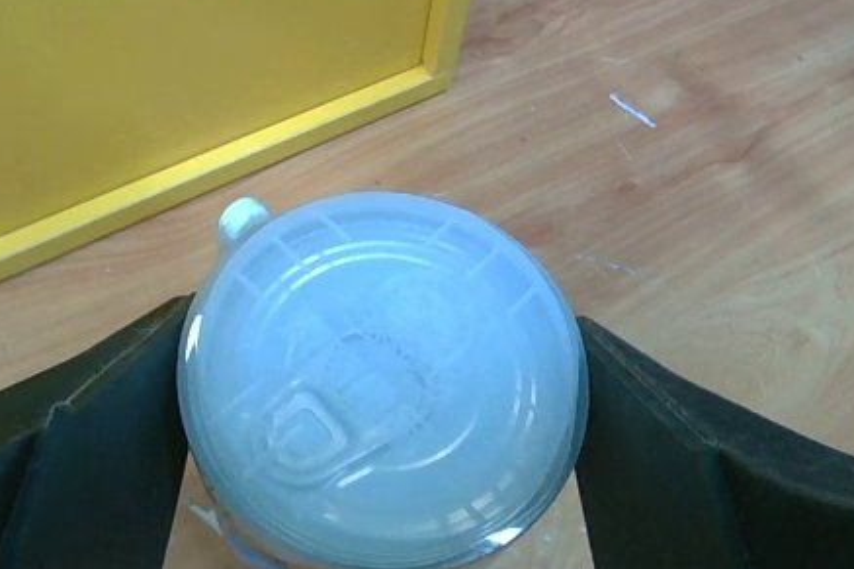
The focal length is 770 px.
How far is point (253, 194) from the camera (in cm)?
31.0
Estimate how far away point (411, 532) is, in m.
0.104
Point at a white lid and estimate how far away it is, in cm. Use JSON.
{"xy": [385, 382], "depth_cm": 11.4}
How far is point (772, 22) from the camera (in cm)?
40.4
